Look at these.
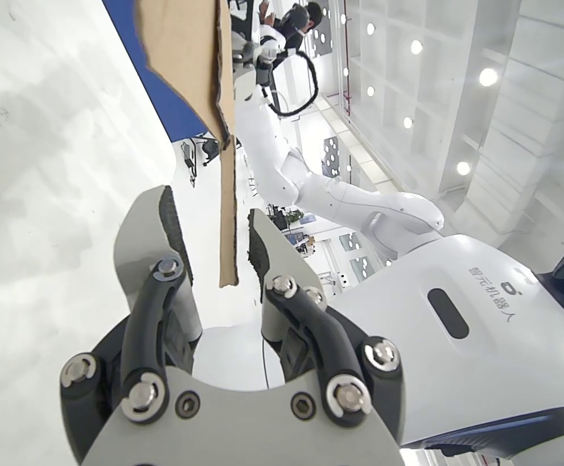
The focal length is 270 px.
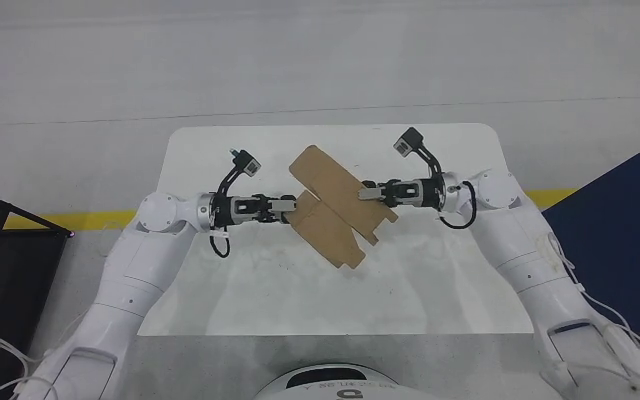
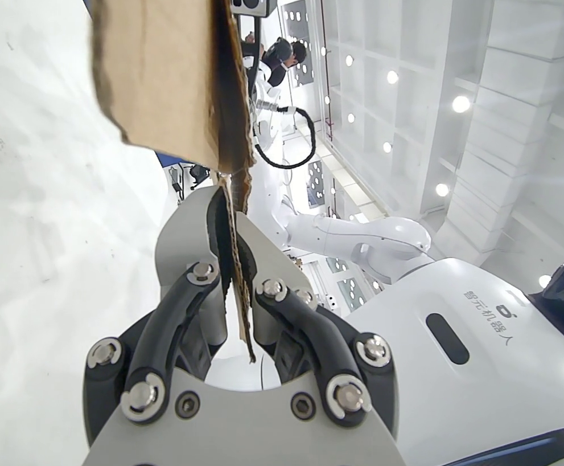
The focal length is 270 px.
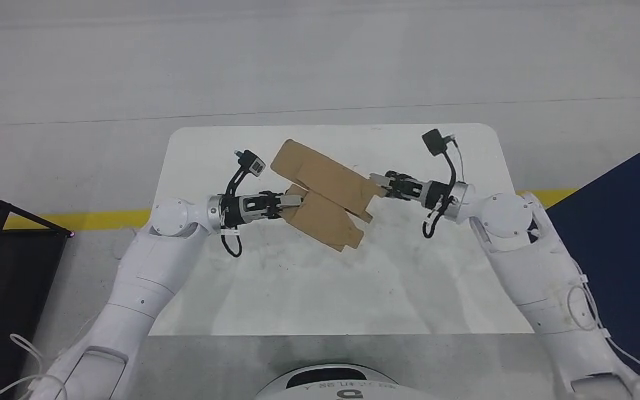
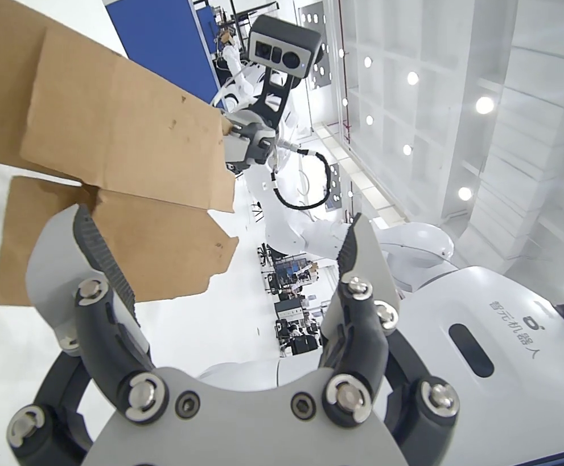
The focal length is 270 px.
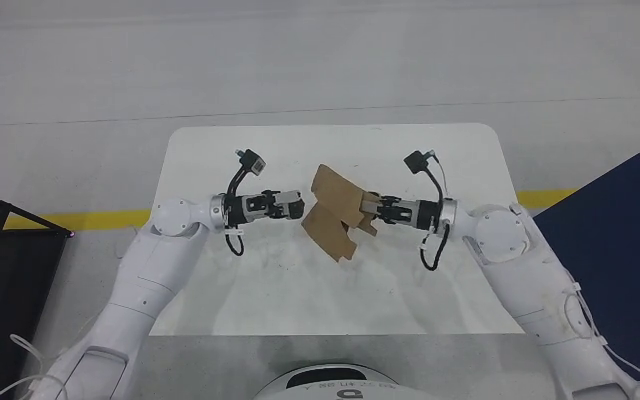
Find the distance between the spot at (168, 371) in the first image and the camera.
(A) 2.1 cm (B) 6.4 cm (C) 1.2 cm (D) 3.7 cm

B

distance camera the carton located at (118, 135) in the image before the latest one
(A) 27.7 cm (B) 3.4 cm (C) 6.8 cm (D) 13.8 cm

D

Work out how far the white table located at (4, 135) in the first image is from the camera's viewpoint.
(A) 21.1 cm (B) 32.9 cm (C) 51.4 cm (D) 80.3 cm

A

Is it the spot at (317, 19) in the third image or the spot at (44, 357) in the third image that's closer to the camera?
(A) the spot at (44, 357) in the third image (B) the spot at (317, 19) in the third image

A

